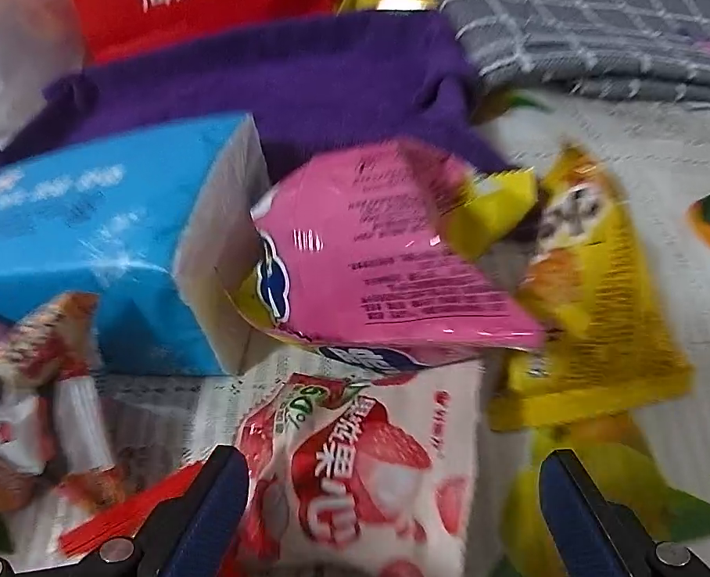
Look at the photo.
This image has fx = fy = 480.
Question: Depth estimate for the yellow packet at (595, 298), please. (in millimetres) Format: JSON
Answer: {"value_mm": 120}

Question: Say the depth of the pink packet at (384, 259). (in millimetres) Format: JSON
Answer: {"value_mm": 114}

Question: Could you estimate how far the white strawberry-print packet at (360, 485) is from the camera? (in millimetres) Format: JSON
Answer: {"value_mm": 113}

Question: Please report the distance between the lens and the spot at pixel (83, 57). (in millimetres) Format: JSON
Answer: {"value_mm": 380}

